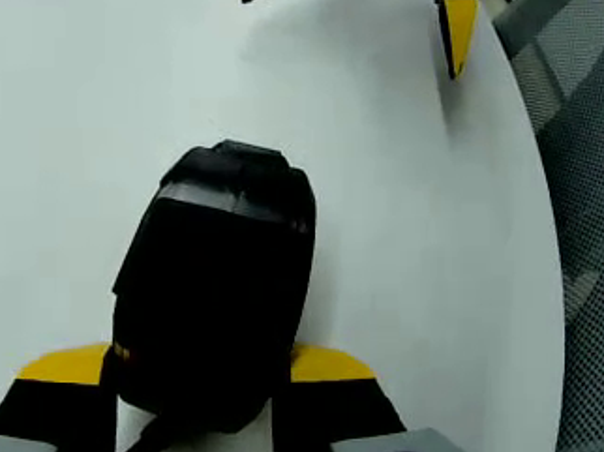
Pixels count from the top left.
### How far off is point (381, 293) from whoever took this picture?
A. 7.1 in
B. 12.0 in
A. 7.1 in

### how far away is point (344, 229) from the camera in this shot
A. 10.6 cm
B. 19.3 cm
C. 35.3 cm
B. 19.3 cm

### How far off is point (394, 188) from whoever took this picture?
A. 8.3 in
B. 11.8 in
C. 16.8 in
A. 8.3 in

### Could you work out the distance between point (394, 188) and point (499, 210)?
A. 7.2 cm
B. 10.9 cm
A. 7.2 cm

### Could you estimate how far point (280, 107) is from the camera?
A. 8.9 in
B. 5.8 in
A. 8.9 in

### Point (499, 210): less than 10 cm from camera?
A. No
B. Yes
A. No

